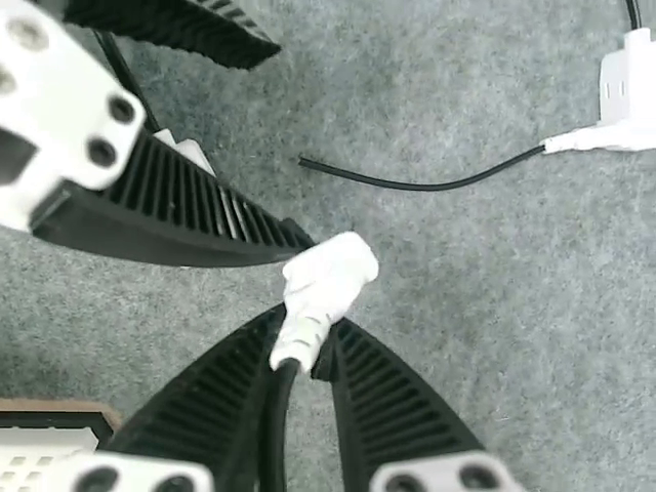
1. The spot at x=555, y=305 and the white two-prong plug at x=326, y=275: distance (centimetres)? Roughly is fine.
Approximately 20 cm.
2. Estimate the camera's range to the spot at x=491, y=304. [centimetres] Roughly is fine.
Approximately 26 cm.
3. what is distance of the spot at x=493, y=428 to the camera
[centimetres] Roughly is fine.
Approximately 27 cm.
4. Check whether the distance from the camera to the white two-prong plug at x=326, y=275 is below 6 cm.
Nope.
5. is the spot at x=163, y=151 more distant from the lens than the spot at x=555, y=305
Nope.
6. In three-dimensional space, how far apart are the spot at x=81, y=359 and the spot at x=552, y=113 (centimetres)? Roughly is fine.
Approximately 26 cm.
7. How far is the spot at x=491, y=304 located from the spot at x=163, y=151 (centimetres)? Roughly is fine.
Approximately 21 cm.
